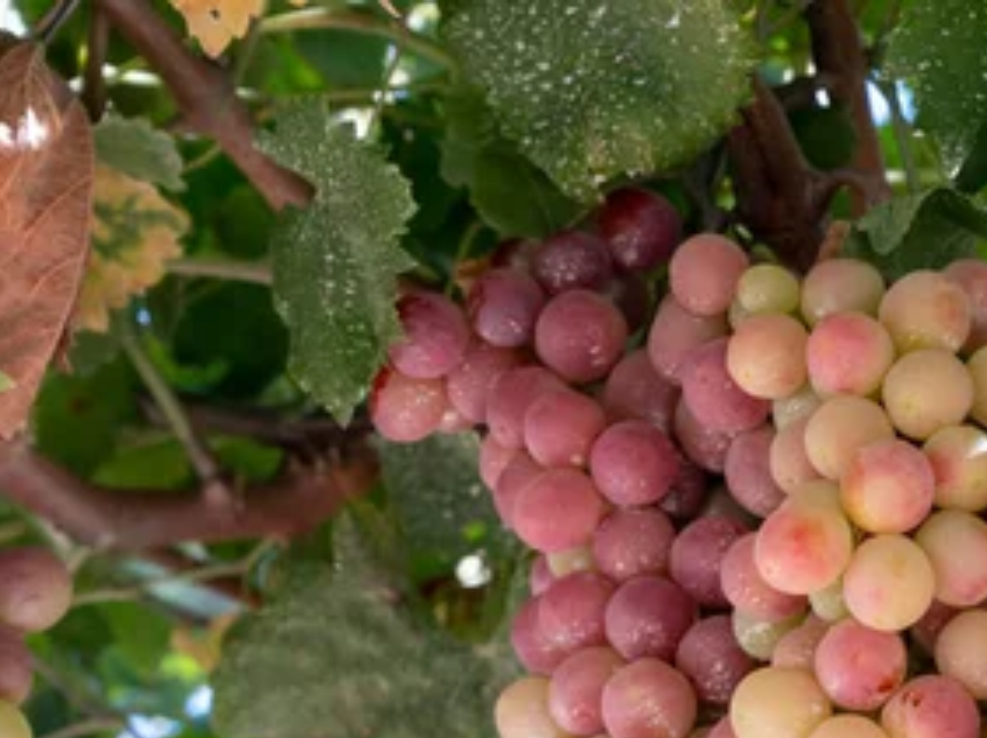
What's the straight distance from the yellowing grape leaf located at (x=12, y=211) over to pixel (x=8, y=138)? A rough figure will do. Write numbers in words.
Fifteen millimetres.

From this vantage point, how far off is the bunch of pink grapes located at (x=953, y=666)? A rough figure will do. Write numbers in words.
Six hundred forty-four millimetres.

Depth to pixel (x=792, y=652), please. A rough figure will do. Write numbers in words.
Six hundred fifty millimetres.

